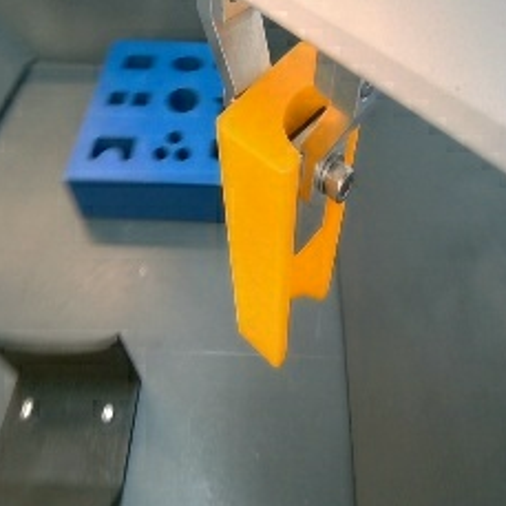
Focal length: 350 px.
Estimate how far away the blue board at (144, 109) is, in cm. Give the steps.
Physical size ≈ 23.1 cm
Edge pixels: (144, 43), (144, 217)
Size in pixels = 217 − 43 = 174 px
Distance = focal length × physical size ÷ size in pixels = 350 × 23.1 ÷ 174 = 46.5 cm
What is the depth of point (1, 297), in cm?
38.1
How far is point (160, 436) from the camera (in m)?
0.323
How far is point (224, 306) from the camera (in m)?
0.387
